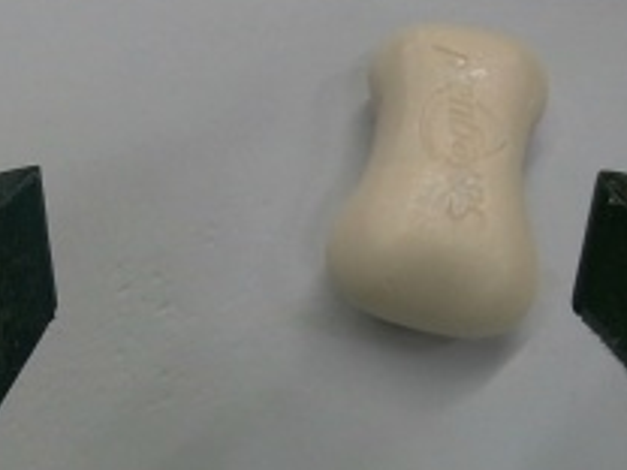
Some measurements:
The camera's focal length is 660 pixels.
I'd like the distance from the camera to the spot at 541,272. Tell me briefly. The depth of the spot at 541,272 is 0.183 m.
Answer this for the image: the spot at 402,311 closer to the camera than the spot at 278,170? Yes.
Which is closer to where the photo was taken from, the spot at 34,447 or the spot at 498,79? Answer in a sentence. The nearer to the camera, of the spot at 34,447 and the spot at 498,79, is the spot at 34,447.
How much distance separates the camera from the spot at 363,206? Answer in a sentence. As far as I can tell, the spot at 363,206 is 0.160 m from the camera.
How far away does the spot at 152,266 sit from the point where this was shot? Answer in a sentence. The distance between the lens and the spot at 152,266 is 0.177 m.
